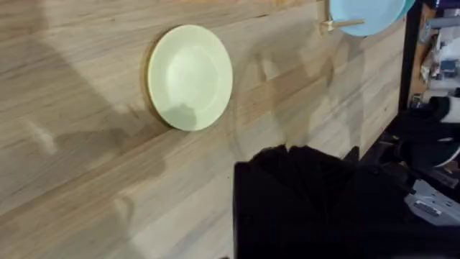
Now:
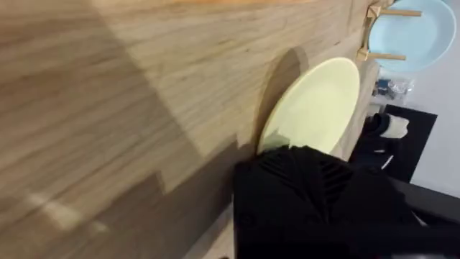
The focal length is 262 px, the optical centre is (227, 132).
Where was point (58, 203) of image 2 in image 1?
out of view
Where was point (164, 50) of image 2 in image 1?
[30, 18]
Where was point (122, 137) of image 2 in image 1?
[11, 60]
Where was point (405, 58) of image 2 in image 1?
[363, 21]
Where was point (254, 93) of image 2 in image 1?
[134, 49]
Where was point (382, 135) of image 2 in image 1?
[442, 121]
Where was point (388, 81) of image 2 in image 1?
[455, 62]
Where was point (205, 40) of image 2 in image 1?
[64, 14]
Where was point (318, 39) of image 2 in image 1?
[218, 12]
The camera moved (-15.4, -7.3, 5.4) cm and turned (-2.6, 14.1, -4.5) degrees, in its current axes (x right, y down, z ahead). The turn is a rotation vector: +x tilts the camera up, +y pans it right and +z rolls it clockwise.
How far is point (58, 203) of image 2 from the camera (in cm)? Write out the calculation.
In image 1: out of view, so can't triangulate
Depth ≈ 7.5 cm
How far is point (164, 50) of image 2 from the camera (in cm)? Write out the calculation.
In image 1: (30, 18)
Lens distortion: small
With the camera's turn undone = (30, 18) rotated by (2.6, -14.1, 4.5) degrees = (-91, -53)
Disparity in x = -91 − 164 = -255 px
Pixels from centre = -91 − 227 = -318 px
Depth = (focal length × move right − pixels from centre × move ahead) ÷ disparity = (262 × (-15.4) − (-318) × 5.4) ÷ (-255) = (-4034.8 − (-1717.2)) ÷ (-255) = -2317.6 ÷ (-255) = 9.1 cm
